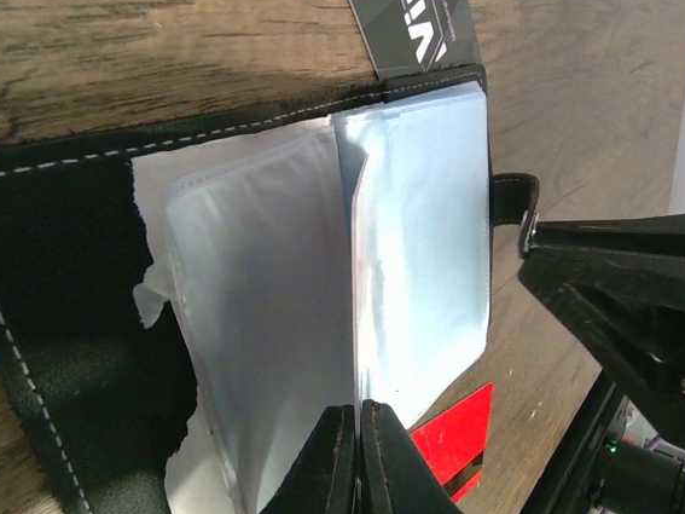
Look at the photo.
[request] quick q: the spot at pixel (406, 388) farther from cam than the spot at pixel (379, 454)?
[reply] Yes
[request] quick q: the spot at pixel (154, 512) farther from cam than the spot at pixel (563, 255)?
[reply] No
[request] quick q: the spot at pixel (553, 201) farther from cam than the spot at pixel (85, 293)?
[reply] Yes
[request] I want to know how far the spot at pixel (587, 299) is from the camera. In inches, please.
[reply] 6.2 in
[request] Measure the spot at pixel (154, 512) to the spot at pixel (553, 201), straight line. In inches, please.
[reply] 9.0 in
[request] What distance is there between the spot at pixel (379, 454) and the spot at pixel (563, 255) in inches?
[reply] 4.5 in
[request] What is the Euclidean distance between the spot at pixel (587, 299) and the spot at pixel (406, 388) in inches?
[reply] 2.7 in
